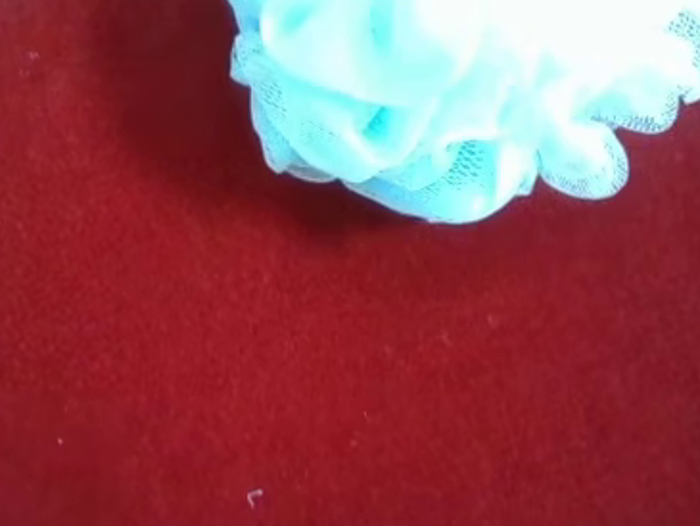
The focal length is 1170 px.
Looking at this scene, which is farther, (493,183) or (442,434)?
(442,434)

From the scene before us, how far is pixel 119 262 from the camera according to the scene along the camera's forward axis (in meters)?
0.394

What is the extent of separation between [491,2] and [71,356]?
18.0 cm

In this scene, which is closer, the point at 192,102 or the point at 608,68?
the point at 608,68

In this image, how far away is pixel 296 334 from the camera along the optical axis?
39.8 cm

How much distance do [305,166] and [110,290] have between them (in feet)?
0.272

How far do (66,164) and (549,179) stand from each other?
0.163 metres

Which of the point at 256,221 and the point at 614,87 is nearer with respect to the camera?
the point at 614,87

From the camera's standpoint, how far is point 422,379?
0.401 meters

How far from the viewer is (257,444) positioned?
389 mm

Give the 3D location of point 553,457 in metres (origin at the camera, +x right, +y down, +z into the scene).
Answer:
(0.068, 0.065, 0.402)

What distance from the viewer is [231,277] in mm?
399

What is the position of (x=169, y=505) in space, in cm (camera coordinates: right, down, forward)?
(-5.9, 7.9, 38.1)

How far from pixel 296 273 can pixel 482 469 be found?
90mm

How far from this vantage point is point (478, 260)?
41.2 cm

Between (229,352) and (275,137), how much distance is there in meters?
0.078

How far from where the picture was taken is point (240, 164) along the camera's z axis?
0.407 metres

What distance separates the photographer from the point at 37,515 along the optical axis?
0.374m

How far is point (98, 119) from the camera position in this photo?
403 millimetres

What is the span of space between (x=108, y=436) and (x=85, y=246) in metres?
0.065

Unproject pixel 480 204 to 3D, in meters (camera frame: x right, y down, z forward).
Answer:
(0.038, -0.017, 0.347)
